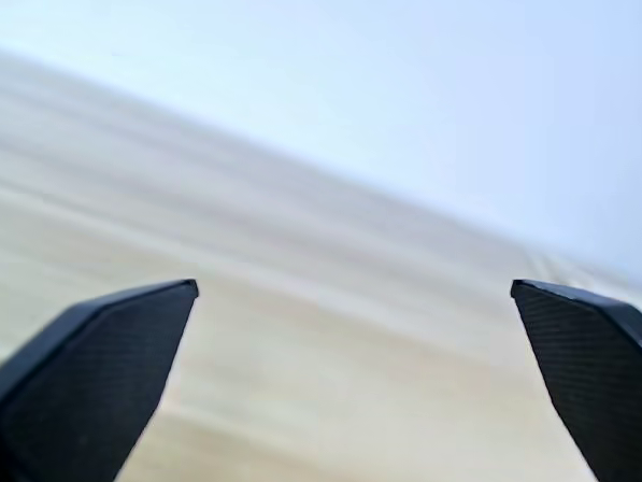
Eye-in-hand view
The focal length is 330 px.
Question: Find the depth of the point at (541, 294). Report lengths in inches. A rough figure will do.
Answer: 3 inches or so.

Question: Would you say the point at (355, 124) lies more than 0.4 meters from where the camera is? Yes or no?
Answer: Yes

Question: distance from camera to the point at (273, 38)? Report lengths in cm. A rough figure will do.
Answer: Approximately 51 centimeters.

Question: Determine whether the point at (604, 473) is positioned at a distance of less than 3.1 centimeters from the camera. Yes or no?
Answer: No

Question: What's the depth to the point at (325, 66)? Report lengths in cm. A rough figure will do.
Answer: Depth: 52 centimeters.

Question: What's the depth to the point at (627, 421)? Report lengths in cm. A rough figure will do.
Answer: Close to 5 centimeters.

